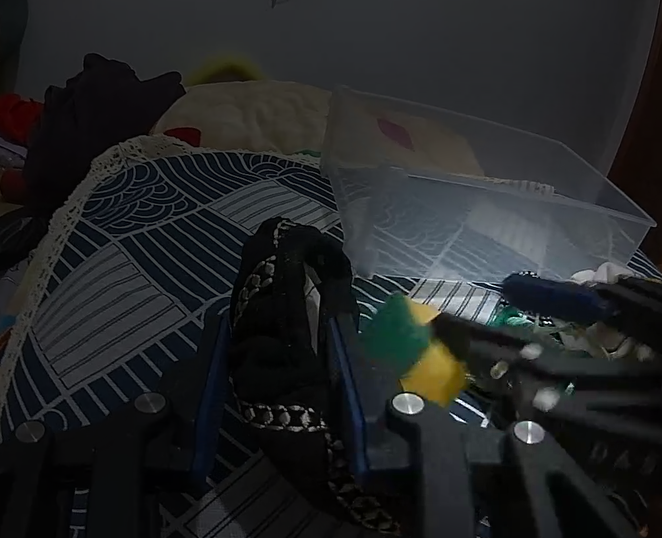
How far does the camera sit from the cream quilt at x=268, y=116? 693 mm
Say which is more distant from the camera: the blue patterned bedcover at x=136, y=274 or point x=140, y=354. the blue patterned bedcover at x=136, y=274
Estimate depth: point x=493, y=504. 69 mm
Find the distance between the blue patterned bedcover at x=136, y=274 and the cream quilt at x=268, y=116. 567 mm
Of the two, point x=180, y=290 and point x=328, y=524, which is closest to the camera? point x=328, y=524
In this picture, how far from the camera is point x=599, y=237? 247 mm
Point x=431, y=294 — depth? 242 mm
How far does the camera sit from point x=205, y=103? 670 mm
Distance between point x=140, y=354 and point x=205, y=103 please 625 mm
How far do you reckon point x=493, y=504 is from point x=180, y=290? 178 mm
